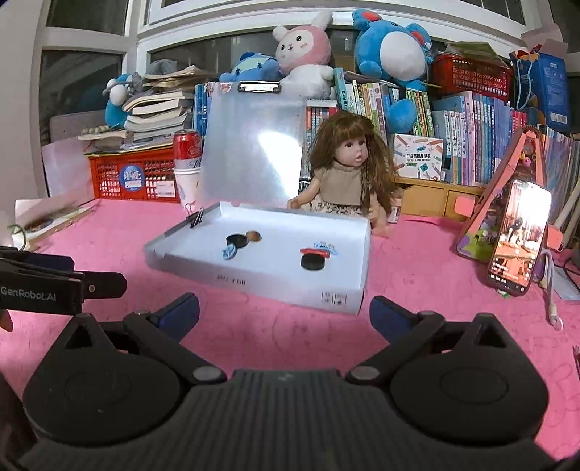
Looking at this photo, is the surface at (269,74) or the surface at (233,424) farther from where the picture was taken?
surface at (269,74)
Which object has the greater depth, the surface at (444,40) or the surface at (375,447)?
surface at (444,40)
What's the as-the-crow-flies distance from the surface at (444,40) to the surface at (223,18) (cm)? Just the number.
67.9
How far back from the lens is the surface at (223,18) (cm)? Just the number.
65.2
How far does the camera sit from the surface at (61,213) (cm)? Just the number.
52.9
